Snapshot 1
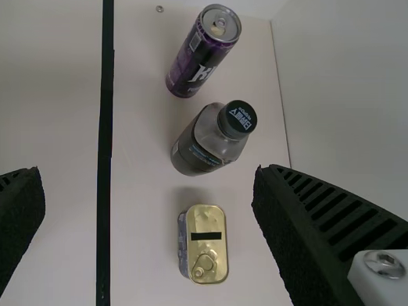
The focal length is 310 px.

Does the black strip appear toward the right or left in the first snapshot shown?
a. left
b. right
a.
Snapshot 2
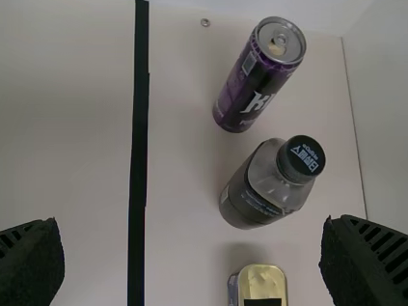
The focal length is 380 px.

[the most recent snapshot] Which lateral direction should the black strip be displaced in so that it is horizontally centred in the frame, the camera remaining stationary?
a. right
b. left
a.
